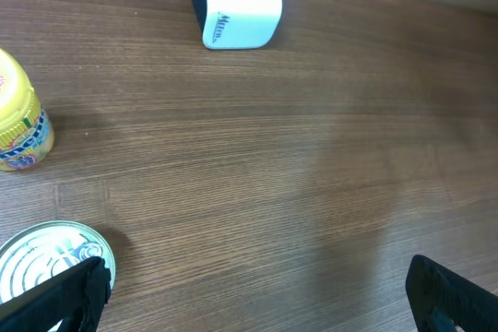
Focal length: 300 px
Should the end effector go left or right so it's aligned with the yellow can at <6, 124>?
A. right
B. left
B. left
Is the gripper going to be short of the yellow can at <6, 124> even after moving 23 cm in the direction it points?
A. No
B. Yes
A. No
